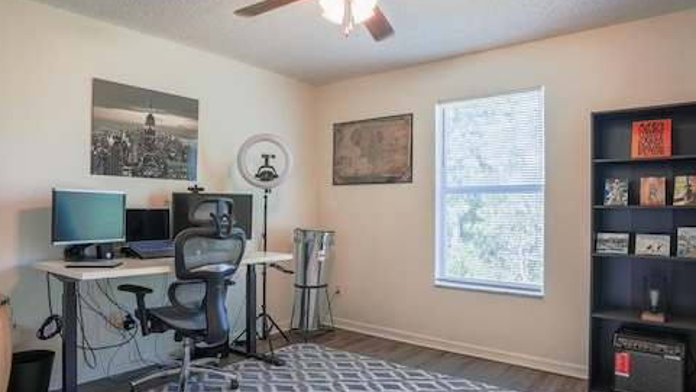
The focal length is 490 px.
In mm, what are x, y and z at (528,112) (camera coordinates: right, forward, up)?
(1402, 3792, 650)

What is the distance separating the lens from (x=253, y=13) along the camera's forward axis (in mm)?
2624

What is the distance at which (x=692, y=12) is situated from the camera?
10.2ft

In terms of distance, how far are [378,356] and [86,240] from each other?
7.57 feet

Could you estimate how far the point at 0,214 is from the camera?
9.74 feet

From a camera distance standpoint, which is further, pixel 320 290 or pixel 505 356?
pixel 320 290

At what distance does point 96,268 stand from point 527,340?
303cm

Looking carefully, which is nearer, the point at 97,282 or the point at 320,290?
the point at 97,282

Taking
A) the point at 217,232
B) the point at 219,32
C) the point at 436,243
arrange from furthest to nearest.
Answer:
the point at 436,243
the point at 219,32
the point at 217,232

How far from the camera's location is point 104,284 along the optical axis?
342 centimetres

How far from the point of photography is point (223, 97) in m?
4.24

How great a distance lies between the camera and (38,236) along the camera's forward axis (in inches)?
123

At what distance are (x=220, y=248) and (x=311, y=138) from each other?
232cm

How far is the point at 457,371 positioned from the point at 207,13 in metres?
3.08

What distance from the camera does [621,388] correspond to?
3073 mm

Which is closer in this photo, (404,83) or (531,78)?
(531,78)

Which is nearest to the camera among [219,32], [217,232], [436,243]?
[217,232]

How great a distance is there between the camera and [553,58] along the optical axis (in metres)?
3.64

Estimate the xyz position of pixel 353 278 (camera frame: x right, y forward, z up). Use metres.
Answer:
(0.06, 4.80, -0.81)

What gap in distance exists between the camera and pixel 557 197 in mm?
3619

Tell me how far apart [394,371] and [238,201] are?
1.79 m

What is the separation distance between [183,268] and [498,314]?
2.44 metres

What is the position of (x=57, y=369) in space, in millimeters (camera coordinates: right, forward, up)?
(-1887, 3182, -1127)
